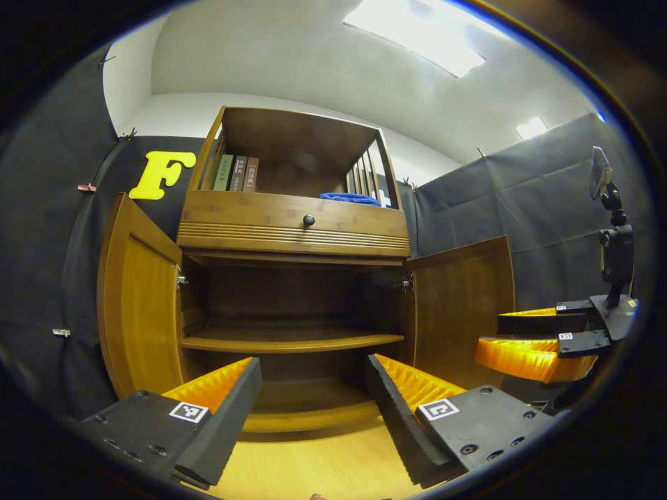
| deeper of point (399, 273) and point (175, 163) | point (175, 163) |
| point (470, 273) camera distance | 37.1 cm |
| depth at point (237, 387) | 9.3 cm |
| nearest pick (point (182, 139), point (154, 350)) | point (154, 350) |
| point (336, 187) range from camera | 102.9 cm |
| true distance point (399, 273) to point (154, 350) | 57.8 cm |
